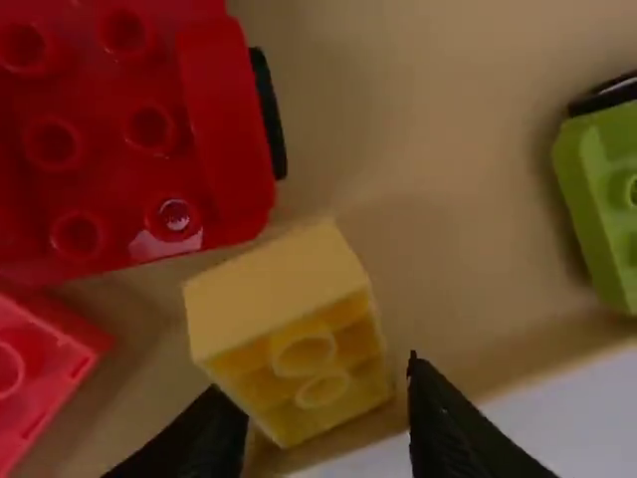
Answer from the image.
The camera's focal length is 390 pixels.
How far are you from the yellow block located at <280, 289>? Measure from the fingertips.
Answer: approx. 0.037 m
